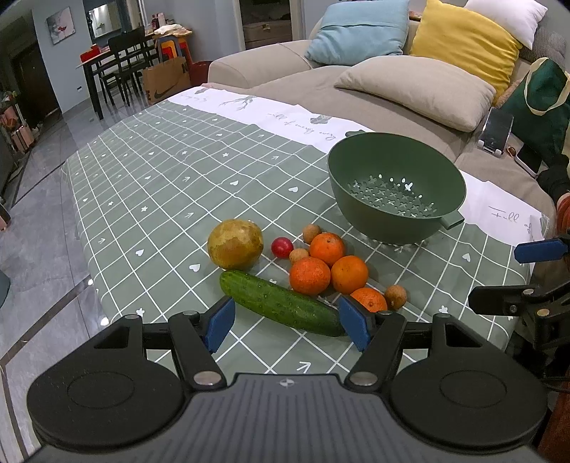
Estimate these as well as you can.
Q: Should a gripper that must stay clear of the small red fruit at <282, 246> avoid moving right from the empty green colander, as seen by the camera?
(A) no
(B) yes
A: A
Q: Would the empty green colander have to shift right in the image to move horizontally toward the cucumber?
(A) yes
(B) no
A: B
